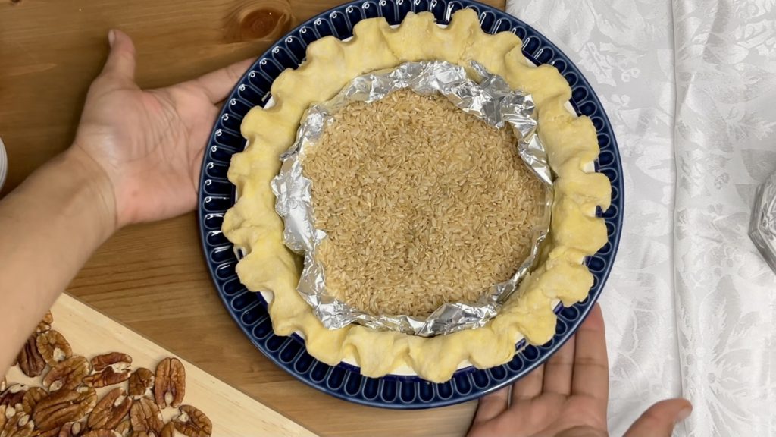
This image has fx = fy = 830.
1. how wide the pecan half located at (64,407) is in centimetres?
2.1 cm
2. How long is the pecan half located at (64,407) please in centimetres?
4.5 cm
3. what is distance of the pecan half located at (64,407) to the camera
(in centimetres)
54.8 cm
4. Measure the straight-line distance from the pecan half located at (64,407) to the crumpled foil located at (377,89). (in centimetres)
29.3 cm
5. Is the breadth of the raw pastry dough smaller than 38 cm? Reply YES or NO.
YES
